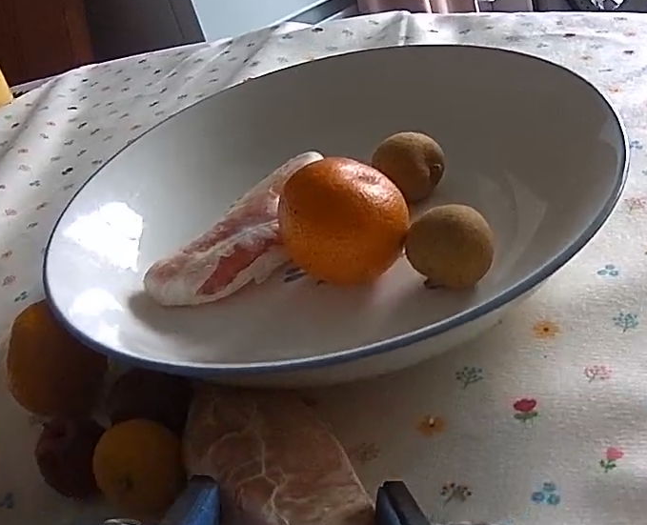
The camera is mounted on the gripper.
**Question:** Range to the surface at x=69, y=10?
**Answer:** About 1052 mm.

**Question:** Say the depth of the surface at x=0, y=342.
**Answer:** About 276 mm.

**Question:** Compute the norm of the vector from the surface at x=69, y=10 to the surface at x=499, y=311.
**Answer:** About 1082 mm.

**Question:** how far between the surface at x=122, y=27 and the surface at x=265, y=83
**Answer:** About 960 mm.

